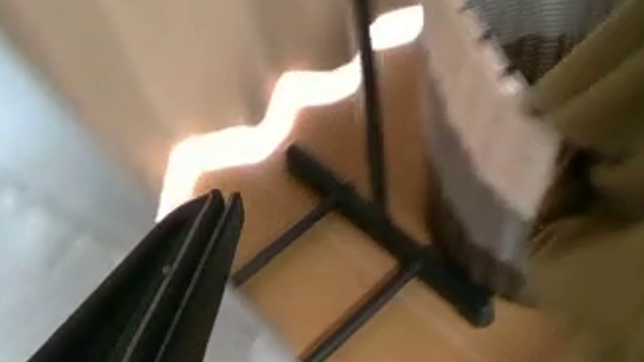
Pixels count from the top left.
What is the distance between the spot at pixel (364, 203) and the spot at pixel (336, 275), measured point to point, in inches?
4.2 in.
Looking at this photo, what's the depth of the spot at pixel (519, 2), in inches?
32.1 in.
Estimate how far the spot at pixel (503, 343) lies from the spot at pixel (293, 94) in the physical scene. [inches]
17.9 in.
